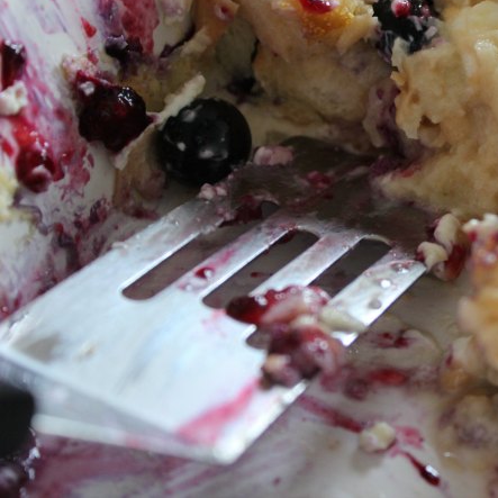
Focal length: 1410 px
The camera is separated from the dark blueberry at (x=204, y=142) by 25 cm.
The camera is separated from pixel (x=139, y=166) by 26 cm.
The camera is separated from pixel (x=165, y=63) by 26 cm.
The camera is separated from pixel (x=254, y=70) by 27 cm.
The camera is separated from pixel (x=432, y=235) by 24 cm.
